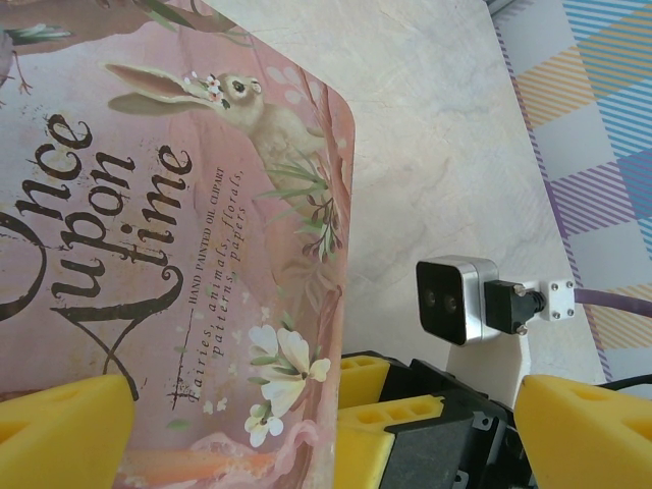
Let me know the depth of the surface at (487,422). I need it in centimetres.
16.4 cm.
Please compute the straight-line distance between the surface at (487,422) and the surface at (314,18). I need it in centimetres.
30.8 cm.
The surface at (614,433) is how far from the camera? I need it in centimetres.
6.4 cm.
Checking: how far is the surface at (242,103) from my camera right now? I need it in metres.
0.143 m.
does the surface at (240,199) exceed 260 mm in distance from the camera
No.
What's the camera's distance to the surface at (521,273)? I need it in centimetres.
44.6 cm.
